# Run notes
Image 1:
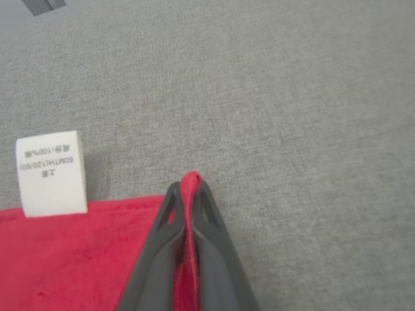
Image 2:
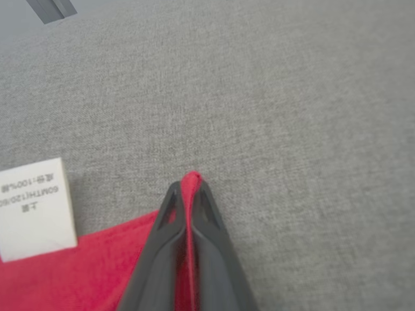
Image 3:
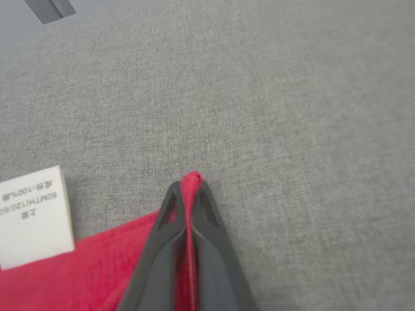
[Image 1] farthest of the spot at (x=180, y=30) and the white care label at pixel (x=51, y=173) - the spot at (x=180, y=30)
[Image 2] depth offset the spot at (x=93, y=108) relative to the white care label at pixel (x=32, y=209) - 3.8 centimetres
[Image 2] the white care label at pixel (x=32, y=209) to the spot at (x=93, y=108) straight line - 5.8 centimetres
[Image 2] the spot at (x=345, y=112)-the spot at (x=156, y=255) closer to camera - the spot at (x=156, y=255)
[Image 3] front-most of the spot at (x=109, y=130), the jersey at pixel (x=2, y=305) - the jersey at pixel (x=2, y=305)
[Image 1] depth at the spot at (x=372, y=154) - 10.0 centimetres
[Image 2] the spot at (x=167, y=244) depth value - 7.0 centimetres
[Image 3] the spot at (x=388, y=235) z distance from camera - 7.9 centimetres
